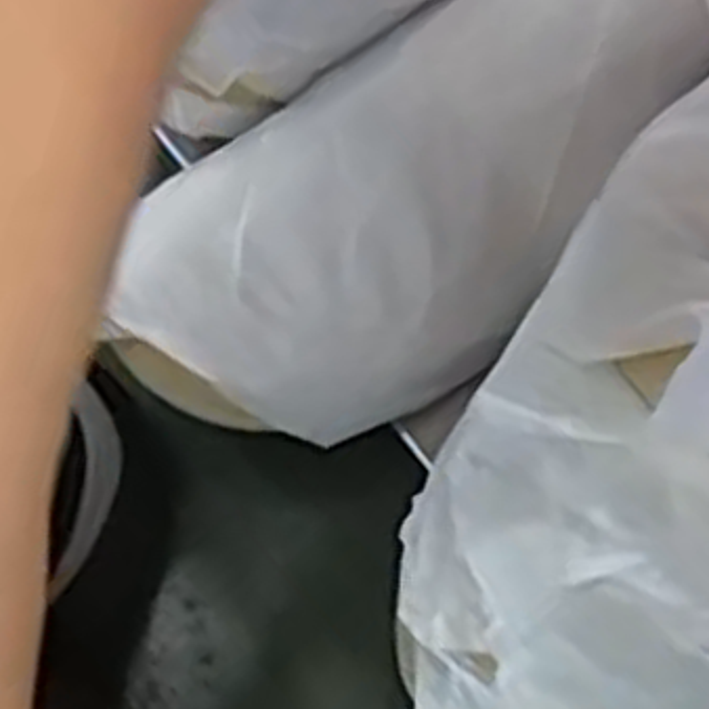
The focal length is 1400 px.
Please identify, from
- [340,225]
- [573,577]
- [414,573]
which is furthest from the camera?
[340,225]

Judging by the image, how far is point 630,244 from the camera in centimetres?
32.9

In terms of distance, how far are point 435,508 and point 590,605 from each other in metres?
0.07

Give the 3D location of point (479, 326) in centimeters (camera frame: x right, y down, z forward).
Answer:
(4.0, -0.9, 44.1)

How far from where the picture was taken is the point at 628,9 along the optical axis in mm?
432

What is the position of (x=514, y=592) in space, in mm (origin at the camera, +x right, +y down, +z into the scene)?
(38, 55, 326)

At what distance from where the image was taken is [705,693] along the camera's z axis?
12.40 inches

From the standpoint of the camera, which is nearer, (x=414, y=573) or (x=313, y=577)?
(x=414, y=573)

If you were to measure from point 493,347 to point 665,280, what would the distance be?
14.5 cm

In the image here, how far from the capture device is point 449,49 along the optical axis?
434 mm

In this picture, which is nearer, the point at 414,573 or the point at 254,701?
the point at 414,573

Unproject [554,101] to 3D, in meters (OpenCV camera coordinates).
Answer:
(0.063, -0.079, 0.434)

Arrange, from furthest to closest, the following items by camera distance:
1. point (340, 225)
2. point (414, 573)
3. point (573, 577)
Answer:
point (340, 225) → point (414, 573) → point (573, 577)

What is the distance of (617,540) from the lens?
0.31 metres

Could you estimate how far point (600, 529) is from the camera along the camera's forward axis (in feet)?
1.02

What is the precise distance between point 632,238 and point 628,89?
4.88 inches

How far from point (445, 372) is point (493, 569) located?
12.7cm

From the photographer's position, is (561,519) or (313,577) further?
(313,577)

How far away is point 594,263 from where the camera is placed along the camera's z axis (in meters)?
0.34

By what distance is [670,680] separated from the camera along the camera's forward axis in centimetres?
31.8

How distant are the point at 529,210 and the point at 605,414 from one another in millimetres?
150

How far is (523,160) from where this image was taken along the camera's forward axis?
0.44m

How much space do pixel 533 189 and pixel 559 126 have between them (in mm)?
21
